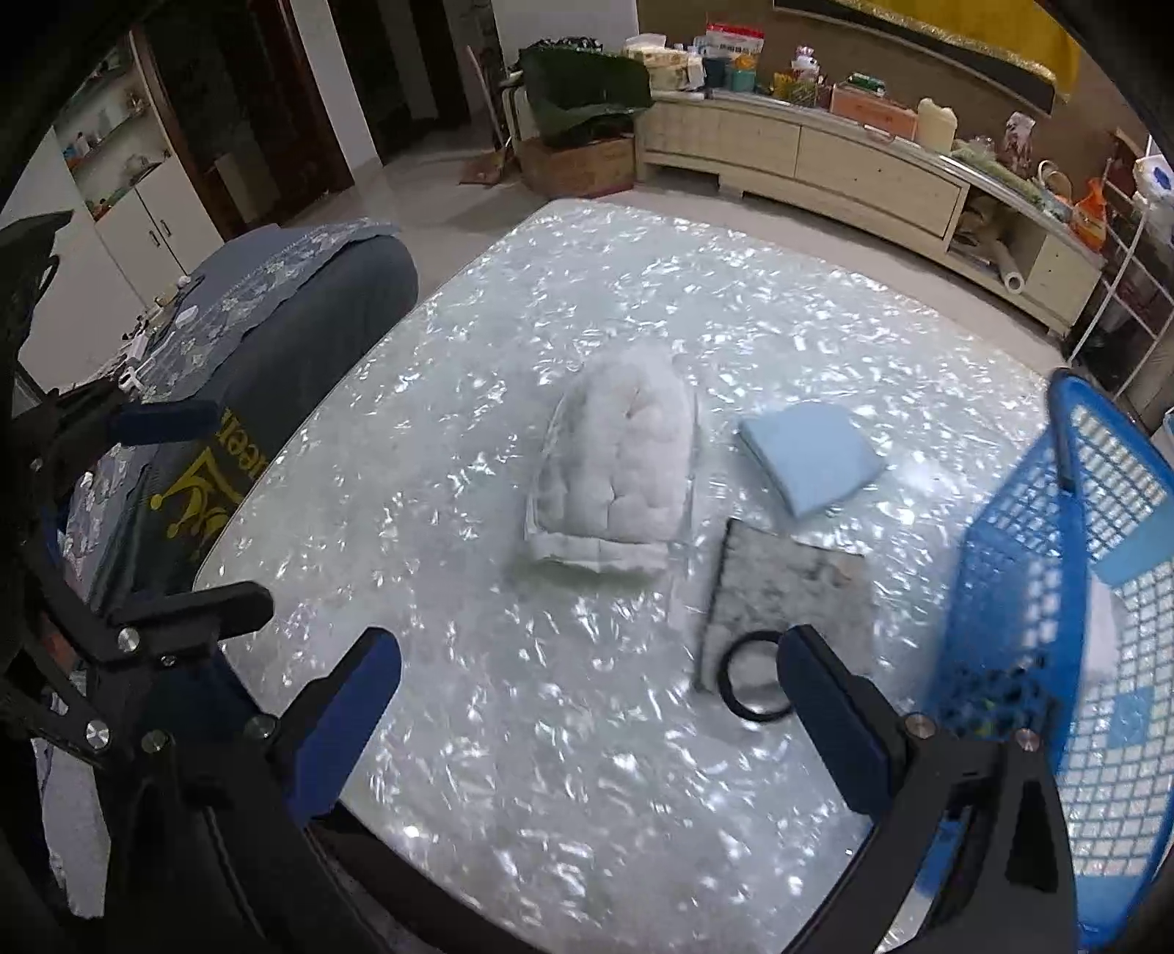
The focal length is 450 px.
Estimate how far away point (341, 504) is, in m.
0.275
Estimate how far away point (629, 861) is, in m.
0.163
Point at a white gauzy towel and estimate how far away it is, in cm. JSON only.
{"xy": [605, 505], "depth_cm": 23.3}
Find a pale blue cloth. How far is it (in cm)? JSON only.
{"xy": [808, 448], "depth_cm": 24.5}
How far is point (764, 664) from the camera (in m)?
0.193
